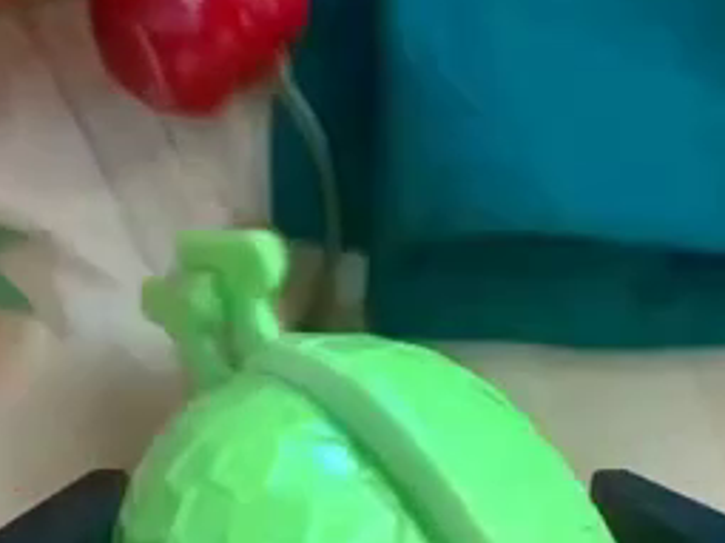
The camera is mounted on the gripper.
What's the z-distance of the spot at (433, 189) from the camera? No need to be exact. 96 mm
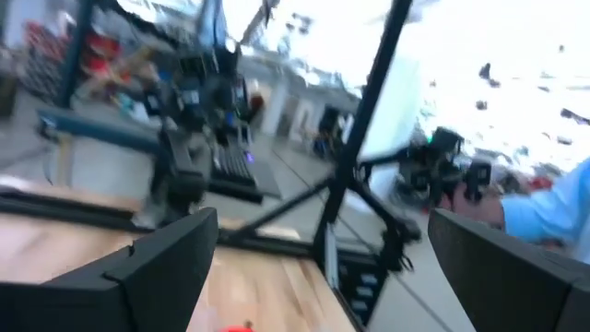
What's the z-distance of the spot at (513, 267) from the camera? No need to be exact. 70 mm
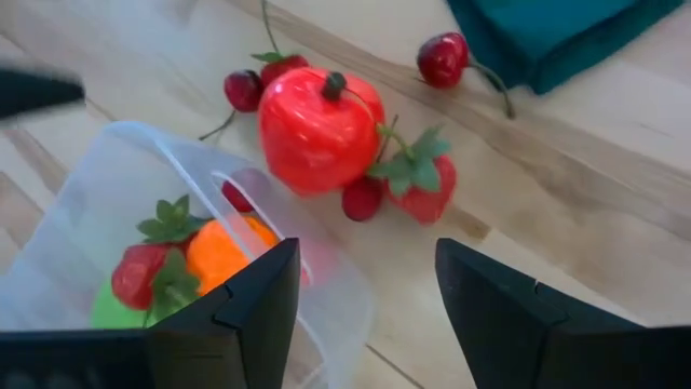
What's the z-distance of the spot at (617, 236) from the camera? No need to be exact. 146 mm
